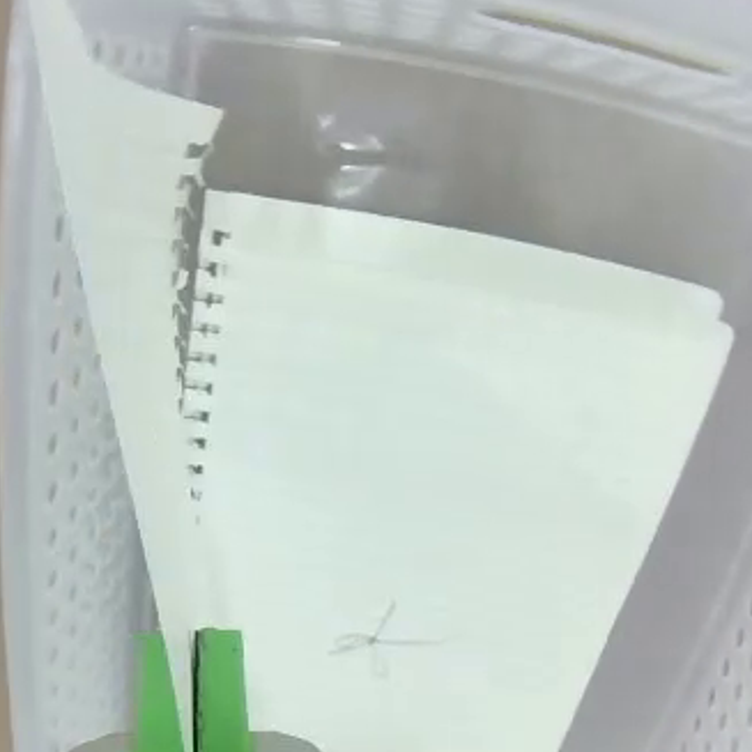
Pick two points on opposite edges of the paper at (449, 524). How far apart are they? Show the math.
Physical size ~ 13.3 cm
Edges: (207, 470), (638, 567)
Size in the image = sqrt((638 - 207)**2 + (567 - 470)**2) = 442 px
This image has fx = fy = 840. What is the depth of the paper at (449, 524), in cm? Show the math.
Depth = focal length * physical size / size in the image = 840 * 13.3 / 442 = 25.3 cm
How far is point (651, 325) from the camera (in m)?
0.205
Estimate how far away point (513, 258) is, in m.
0.203
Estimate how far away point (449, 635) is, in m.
0.256
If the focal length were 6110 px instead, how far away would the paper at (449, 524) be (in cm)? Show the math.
Depth = focal length * physical size / size in the image = 6110 * 13.3 / 442 = 183.9 cm
